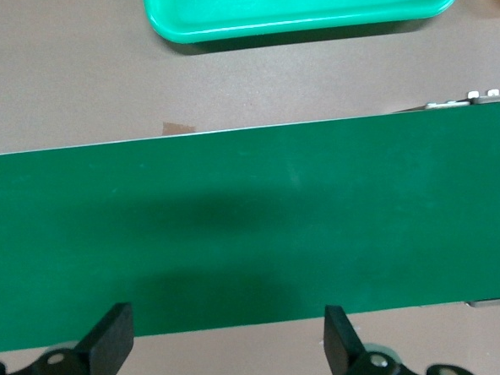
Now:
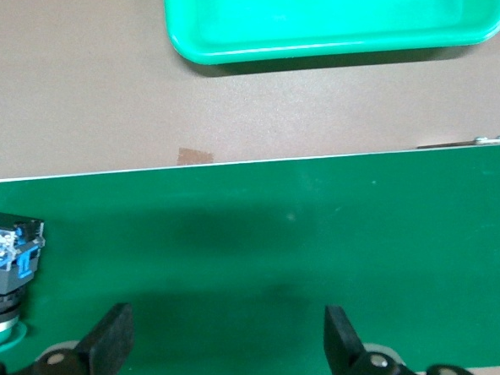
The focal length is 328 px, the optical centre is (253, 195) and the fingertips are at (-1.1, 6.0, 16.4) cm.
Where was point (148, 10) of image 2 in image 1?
out of view
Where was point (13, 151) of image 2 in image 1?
[8, 131]
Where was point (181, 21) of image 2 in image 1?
[158, 2]
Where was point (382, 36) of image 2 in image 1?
[345, 12]
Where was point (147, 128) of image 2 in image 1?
[132, 105]
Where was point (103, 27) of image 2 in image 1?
[86, 10]
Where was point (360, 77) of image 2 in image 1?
[327, 51]
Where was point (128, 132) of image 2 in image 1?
[115, 109]
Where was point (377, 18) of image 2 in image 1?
out of view
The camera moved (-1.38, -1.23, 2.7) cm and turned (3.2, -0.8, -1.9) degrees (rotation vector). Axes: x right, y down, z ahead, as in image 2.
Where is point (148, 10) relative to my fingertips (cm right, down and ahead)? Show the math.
Match in image 1: out of view, so can't triangulate
Depth ≈ 26.0 cm
Right of the camera ≈ -8.4 cm
Down from the camera ≈ -14.8 cm
From the fingertips = (right, down, depth) − fingertips = (-8.4, -14.8, 26.0) − (-1.1, 6.0, 16.4) = (-7.3, -20.8, 9.6) cm
Between the fingers? no
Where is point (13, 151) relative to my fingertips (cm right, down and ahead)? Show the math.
Match in image 1: (8, 131)
Lens distortion: small
Without the rotation = (8, 131) rotated by (-3.2, 0.8, 1.9) degrees = (19, 143)
Shift in y = 143 − 151 = -8 px, too small to triangulate
Depth ≈ 27.2 cm
Right of the camera ≈ -20.2 cm
Down from the camera ≈ -3.7 cm
From the fingertips = (right, down, depth) − fingertips = (-20.2, -3.7, 27.2) − (-1.1, 6.0, 16.4) = (-19.1, -9.7, 10.8) cm
Between the fingers? no
